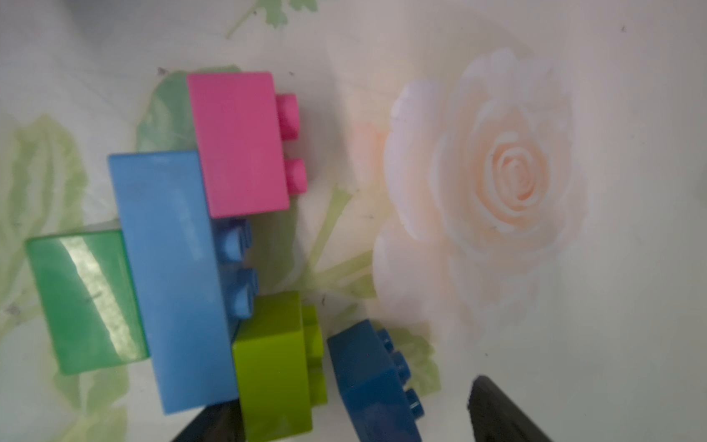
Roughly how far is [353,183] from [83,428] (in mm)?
135

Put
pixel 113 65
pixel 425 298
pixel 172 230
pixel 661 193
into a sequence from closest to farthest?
pixel 172 230 → pixel 113 65 → pixel 425 298 → pixel 661 193

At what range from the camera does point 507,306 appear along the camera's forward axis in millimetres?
136

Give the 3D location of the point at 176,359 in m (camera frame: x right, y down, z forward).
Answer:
(-0.049, 0.036, 0.077)

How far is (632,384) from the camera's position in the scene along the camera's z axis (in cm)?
16.5

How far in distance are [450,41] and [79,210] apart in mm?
148

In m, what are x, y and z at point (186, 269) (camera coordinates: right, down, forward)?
(-0.044, 0.012, 0.075)

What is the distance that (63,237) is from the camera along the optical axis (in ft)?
0.251

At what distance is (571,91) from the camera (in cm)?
12.8

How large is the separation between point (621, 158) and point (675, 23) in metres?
0.066

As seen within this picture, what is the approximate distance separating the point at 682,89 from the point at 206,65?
22.7 cm

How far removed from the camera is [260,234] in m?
0.107

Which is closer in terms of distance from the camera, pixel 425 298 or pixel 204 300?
pixel 204 300

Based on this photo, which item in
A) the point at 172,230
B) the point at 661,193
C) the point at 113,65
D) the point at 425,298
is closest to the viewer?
the point at 172,230

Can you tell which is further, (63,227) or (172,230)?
(63,227)

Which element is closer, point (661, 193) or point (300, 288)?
point (300, 288)

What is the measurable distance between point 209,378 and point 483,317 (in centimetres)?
11.8

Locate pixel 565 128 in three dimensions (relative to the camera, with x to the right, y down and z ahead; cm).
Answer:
(10.0, -4.0, 13.0)

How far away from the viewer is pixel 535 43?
0.121m

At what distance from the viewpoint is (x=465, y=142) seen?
12.0cm

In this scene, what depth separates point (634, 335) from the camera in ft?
0.524

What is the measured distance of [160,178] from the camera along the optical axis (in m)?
0.072

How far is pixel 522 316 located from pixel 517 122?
0.289 ft
